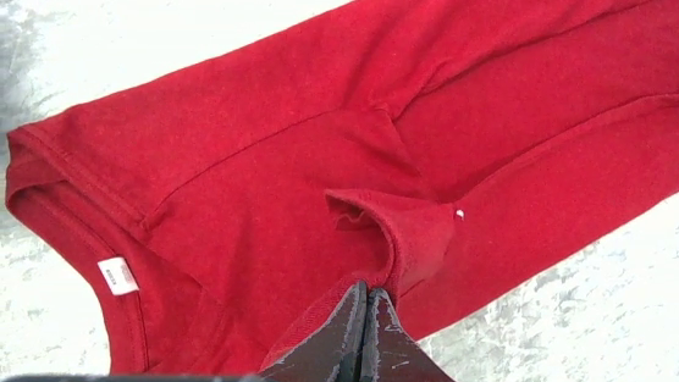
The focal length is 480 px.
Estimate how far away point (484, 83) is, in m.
0.42
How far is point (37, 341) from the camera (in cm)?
33.1
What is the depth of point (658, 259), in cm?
44.7
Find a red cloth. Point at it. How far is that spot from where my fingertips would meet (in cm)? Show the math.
Where the fingertips would meet: at (370, 299), depth ≈ 14.9 cm
Red cloth: at (435, 138), depth ≈ 40.4 cm
Forward = object depth − fingertip depth = 40.4 − 14.9 = 25.5 cm
Right of the fingertips ≈ 4.5 cm
Down from the fingertips ≈ -10.5 cm
Straight-line distance = √(forward² + right² + down²) = √(25.5² + 4.5² + (-10.5)²) = 27.9 cm
